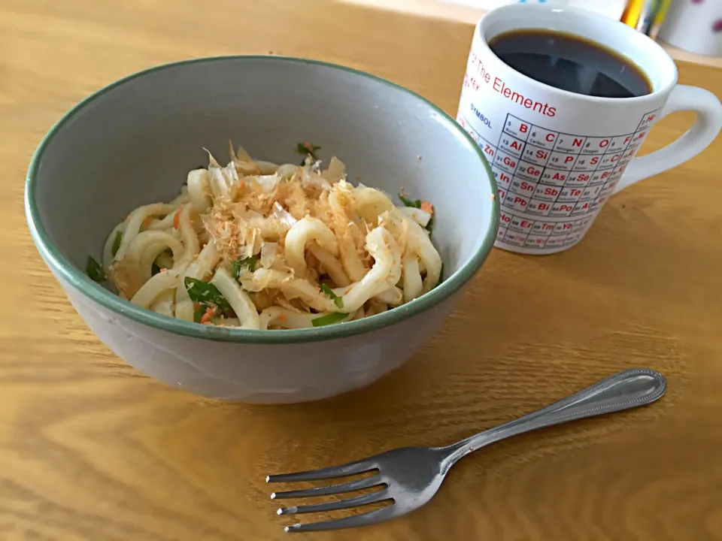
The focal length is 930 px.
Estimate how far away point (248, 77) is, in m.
0.407
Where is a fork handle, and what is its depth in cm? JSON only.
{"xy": [573, 409], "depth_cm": 36.0}
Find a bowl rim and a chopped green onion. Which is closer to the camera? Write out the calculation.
Bowl rim: at (232, 333), depth ≈ 28.9 cm
Chopped green onion: at (205, 293), depth ≈ 35.8 cm
Depths: 28.9 < 35.8
Closer: bowl rim
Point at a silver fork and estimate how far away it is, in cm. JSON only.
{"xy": [434, 464], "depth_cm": 33.8}
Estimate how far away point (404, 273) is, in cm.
37.9
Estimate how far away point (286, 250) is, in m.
0.369
